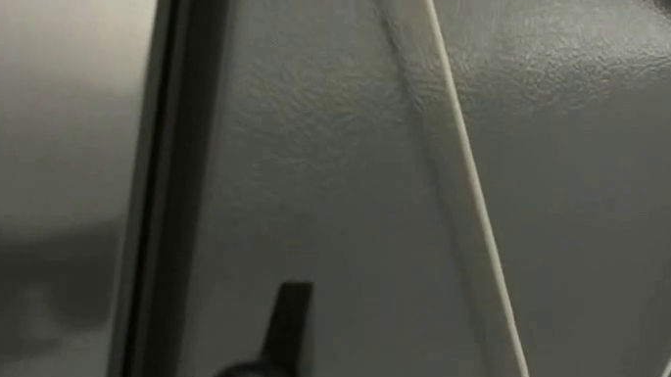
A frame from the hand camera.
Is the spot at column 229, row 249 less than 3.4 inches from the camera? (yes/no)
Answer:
no
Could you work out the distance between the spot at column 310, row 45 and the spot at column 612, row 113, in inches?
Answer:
The straight-line distance between the spot at column 310, row 45 and the spot at column 612, row 113 is 6 inches.
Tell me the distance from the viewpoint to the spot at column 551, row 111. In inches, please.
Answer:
The depth at the spot at column 551, row 111 is 10 inches.
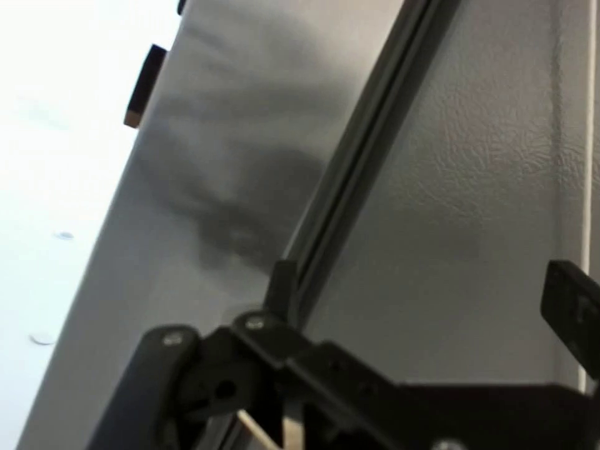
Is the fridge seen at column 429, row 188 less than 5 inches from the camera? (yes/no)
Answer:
no
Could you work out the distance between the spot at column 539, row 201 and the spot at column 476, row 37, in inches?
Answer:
The straight-line distance between the spot at column 539, row 201 and the spot at column 476, row 37 is 3 inches.
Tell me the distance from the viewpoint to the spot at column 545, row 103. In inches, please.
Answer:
The depth at the spot at column 545, row 103 is 7 inches.
